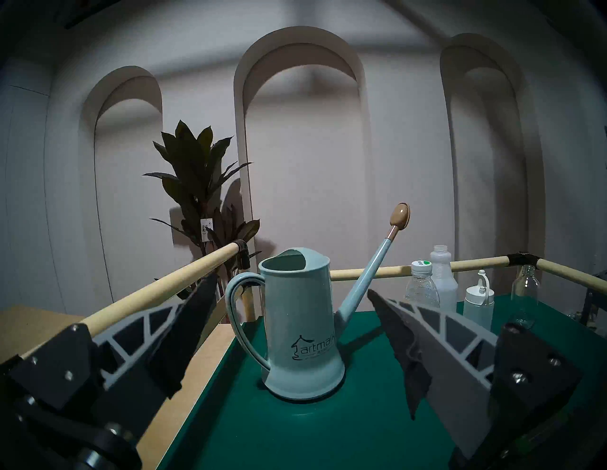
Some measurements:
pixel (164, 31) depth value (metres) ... 1.3
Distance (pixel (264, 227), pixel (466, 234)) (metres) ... 1.4
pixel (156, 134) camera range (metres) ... 1.5
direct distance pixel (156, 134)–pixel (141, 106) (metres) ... 0.3
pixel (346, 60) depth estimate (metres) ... 1.4
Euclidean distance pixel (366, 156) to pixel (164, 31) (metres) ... 1.7
